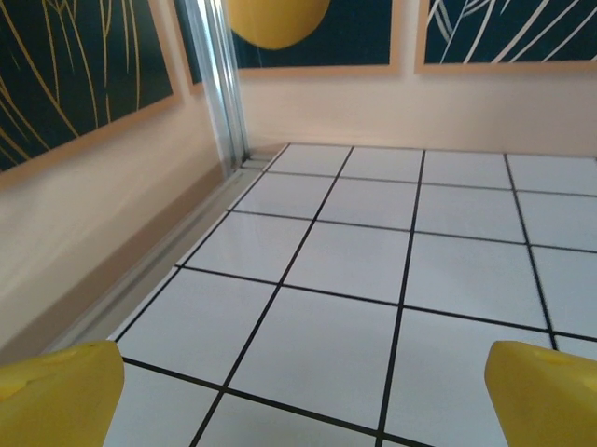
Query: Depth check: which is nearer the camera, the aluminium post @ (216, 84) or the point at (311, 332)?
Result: The point at (311, 332).
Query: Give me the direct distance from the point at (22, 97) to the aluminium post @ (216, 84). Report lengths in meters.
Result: Roughly 0.27 meters.
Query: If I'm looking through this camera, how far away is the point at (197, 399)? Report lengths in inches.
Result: Roughly 9 inches.
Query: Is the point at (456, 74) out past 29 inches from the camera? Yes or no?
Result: No.
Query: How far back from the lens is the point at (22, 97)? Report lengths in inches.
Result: Roughly 12 inches.
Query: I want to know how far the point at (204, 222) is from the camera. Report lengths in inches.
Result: Roughly 17 inches.
